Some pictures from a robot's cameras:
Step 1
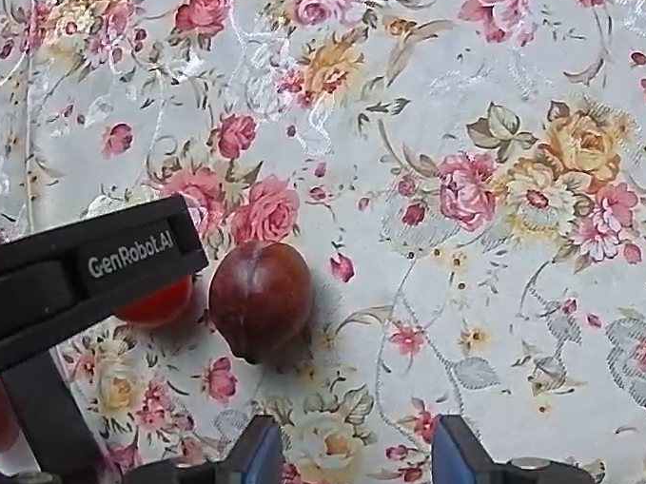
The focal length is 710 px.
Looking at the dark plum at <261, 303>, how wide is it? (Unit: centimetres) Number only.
3.6

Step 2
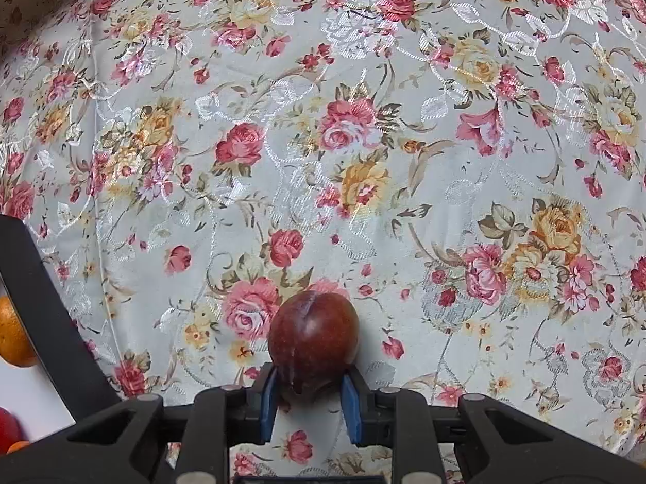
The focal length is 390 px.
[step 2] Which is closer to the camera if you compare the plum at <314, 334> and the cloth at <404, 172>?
plum

